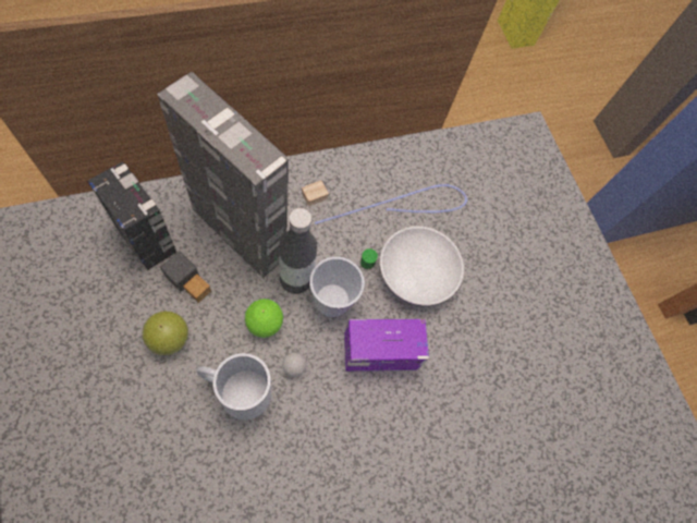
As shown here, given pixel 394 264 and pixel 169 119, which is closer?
pixel 169 119

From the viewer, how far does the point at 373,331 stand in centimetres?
87.1

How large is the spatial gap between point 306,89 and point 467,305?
71.4cm

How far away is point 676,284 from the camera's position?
6.421ft

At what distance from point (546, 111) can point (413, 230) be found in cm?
148.7

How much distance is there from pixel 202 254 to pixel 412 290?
382 millimetres

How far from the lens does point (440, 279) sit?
1.005m

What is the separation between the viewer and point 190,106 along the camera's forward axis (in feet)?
2.362

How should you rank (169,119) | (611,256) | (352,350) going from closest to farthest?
(169,119) → (352,350) → (611,256)

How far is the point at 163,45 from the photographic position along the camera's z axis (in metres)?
1.130

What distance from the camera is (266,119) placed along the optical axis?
1441 mm

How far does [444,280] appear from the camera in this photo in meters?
0.999

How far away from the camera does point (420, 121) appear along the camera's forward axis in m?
1.659

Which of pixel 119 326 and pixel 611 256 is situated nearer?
pixel 119 326

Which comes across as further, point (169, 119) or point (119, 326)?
point (119, 326)

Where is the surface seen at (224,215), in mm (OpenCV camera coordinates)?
(-197, -74, 878)

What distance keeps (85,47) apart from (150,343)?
0.629 meters

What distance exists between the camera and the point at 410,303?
0.988m

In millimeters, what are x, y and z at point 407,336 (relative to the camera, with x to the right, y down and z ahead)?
(94, 119, 875)

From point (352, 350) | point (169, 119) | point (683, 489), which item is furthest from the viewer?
point (683, 489)

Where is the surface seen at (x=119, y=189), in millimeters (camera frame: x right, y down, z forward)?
(-349, -110, 836)

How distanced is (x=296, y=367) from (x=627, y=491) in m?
0.579

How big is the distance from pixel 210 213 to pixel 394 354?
388mm
